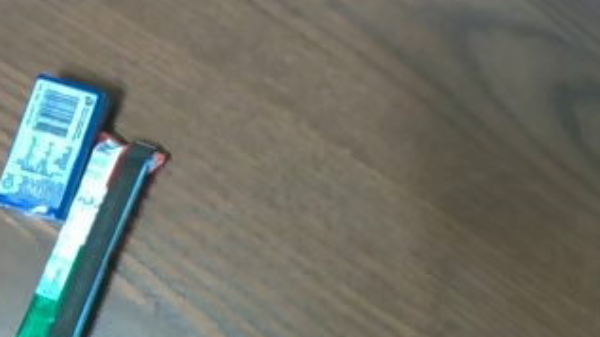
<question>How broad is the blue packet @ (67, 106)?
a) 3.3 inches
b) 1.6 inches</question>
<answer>b</answer>
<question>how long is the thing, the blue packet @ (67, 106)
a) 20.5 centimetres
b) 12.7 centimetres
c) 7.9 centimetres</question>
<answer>c</answer>
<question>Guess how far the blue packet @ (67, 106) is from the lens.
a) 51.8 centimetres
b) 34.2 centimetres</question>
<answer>b</answer>
